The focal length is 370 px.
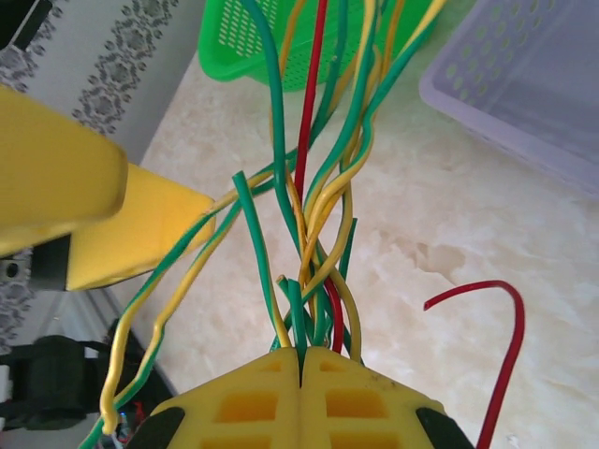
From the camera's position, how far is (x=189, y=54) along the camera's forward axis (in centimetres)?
66.0

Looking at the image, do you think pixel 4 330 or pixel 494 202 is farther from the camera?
pixel 4 330

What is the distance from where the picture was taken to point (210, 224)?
0.134 m

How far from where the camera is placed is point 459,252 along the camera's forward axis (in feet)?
0.928

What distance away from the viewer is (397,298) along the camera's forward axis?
0.992 feet

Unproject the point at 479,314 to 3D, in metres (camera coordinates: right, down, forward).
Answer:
(0.130, 0.062, 0.264)

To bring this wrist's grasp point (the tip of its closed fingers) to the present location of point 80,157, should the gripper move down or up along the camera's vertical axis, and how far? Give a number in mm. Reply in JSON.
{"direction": "up", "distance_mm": 49}

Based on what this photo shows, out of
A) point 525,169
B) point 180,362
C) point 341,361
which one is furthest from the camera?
point 180,362

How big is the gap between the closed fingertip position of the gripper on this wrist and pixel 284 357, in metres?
0.012

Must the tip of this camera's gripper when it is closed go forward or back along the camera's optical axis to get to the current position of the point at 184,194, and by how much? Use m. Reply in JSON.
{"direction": "forward", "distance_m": 0.041}

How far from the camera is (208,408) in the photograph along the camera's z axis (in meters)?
0.065

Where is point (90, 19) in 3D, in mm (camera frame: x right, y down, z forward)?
(-313, -313, 545)

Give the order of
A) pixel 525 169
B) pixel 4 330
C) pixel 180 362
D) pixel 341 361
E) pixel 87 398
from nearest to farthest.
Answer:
pixel 341 361
pixel 525 169
pixel 87 398
pixel 180 362
pixel 4 330

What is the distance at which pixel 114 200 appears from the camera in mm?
75

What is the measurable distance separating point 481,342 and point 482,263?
5.7 cm

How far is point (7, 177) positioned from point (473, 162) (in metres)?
0.302

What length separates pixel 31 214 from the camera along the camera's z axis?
0.208ft

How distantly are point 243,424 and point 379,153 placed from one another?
1.037 feet

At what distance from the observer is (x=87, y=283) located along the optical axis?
137 millimetres

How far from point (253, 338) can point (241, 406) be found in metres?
0.323

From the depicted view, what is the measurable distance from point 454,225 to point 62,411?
41.3cm

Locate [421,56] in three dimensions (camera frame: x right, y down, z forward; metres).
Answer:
(0.115, -0.162, 0.345)

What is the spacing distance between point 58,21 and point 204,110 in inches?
9.42

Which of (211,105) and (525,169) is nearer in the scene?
(525,169)

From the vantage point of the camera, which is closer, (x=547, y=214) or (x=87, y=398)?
(x=547, y=214)

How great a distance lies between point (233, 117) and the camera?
496 mm

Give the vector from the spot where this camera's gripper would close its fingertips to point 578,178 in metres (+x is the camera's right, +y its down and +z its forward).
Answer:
(0.137, -0.060, 0.086)
